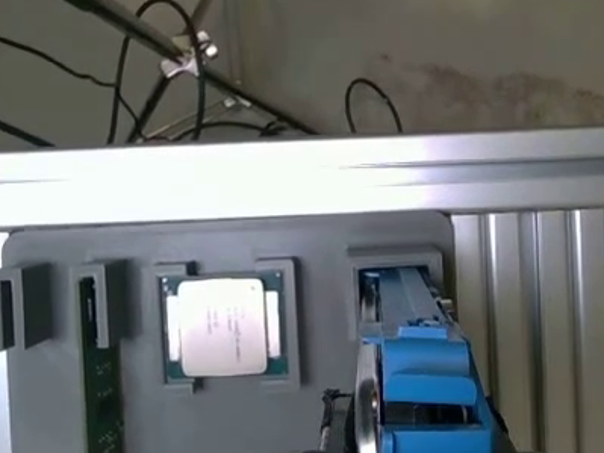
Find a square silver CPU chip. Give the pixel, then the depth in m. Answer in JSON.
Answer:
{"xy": [224, 328], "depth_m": 0.265}

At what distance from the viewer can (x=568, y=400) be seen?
271 mm

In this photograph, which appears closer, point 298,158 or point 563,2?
point 298,158

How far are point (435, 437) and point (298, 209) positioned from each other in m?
0.184

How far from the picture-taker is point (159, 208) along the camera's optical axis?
0.286m

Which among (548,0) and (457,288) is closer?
(457,288)

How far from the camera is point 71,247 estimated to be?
0.938 ft

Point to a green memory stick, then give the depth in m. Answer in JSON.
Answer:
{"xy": [103, 411], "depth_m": 0.272}

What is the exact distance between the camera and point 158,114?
3.549ft

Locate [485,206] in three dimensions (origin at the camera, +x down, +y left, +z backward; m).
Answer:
(-0.009, -0.085, -0.269)

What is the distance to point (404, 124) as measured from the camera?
1097mm

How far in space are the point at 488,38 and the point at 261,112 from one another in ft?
1.472

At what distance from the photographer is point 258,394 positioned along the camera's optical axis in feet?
0.917

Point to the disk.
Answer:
(367,421)

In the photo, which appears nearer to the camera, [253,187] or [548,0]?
[253,187]

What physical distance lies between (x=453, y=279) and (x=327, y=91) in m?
0.880

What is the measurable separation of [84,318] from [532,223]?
201 millimetres

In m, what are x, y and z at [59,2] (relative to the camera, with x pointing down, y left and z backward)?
(-0.433, 0.465, -1.169)

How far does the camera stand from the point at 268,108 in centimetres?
98.3

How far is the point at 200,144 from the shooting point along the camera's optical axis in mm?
284
